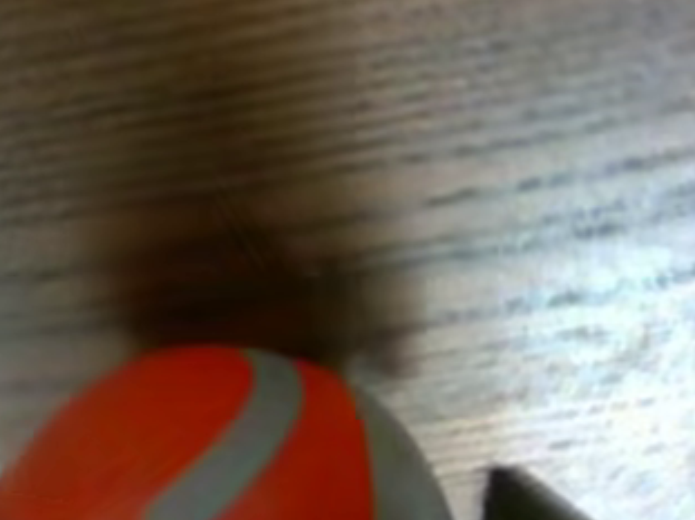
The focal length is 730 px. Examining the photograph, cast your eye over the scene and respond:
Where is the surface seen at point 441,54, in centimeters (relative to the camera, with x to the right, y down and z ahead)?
(1.1, -2.5, 9.2)

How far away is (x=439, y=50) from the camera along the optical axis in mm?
92

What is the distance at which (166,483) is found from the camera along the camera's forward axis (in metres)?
0.068

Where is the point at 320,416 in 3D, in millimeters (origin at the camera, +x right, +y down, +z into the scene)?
(-3, 16, 78)

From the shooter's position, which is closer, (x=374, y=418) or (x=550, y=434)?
(x=374, y=418)

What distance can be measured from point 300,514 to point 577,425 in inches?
2.63

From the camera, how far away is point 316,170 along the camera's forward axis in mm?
97

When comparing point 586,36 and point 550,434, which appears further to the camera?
point 550,434

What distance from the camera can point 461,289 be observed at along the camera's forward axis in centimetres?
10.8

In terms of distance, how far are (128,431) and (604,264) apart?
70 millimetres

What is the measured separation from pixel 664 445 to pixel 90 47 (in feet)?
0.347

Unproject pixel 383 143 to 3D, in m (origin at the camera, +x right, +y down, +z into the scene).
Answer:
(0.004, -0.015, 0.096)

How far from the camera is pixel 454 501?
0.416ft

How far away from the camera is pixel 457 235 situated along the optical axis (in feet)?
0.341

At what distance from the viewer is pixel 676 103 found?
3.90 inches

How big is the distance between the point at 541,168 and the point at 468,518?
62mm

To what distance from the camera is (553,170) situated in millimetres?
101

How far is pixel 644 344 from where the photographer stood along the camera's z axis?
116 mm

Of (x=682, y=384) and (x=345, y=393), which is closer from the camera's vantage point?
(x=345, y=393)

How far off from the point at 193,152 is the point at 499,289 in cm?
4.7

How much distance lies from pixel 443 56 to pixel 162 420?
55 millimetres
